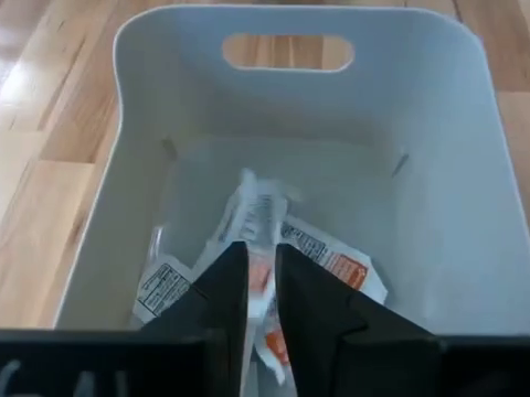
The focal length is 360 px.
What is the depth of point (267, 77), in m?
0.172
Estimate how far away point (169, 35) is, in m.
0.155
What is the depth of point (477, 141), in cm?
12.0
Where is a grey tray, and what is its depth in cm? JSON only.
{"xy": [149, 143], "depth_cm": 17.9}
